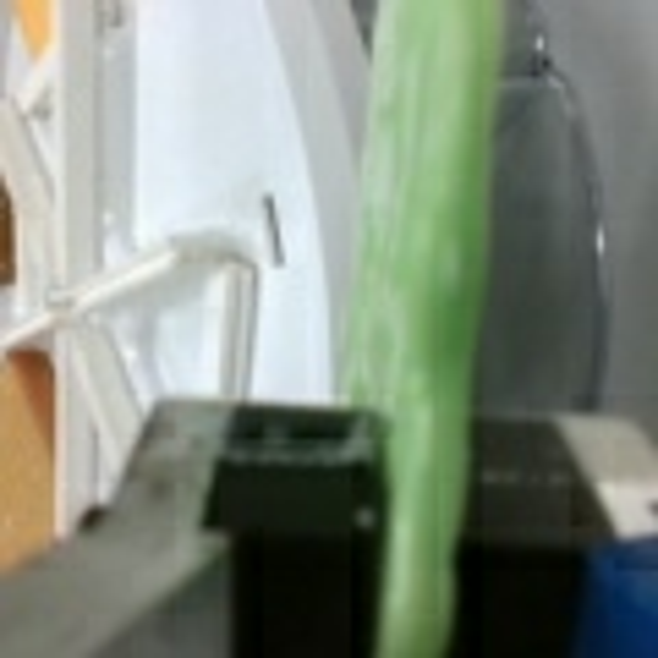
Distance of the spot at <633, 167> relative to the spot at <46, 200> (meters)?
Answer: 0.184 meters
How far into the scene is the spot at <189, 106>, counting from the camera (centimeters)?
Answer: It's about 21.1 centimeters away.
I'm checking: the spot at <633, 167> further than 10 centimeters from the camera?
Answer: Yes.
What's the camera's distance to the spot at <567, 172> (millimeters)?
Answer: Estimated at 226 millimeters.
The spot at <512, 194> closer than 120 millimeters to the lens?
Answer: No.
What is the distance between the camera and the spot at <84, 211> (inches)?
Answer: It's 9.8 inches away.
